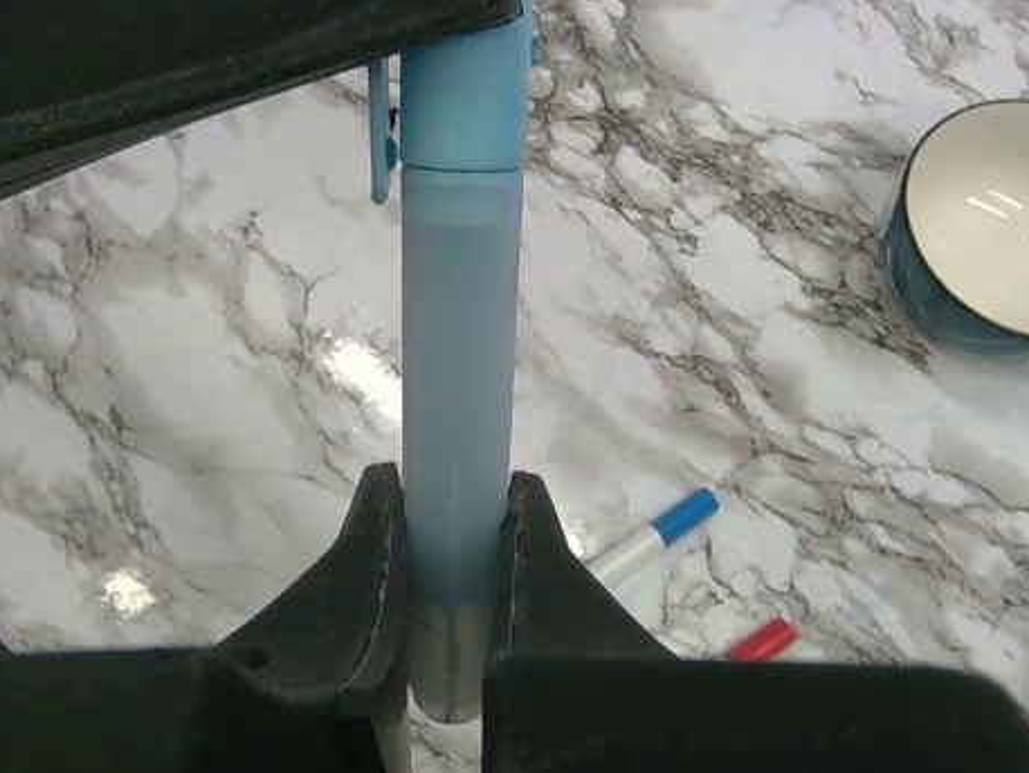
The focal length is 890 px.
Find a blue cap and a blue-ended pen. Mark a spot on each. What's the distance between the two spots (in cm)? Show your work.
Blue cap: at (684, 517), depth ≈ 38.5 cm
Blue-ended pen: at (618, 562), depth ≈ 38.0 cm
Offset in the image plane ≈ 3.4 cm
Depth offset = 38.5 - 38.0 = 0.5 cm
Straight-line distance = √(offset in the image plane² + depth offset²) = √(3.4² + 0.5²) = 3.4 cm
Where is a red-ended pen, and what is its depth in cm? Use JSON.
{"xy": [773, 637], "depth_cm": 36.7}
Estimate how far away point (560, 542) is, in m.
0.11
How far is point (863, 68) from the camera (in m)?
0.46
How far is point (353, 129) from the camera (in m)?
0.47
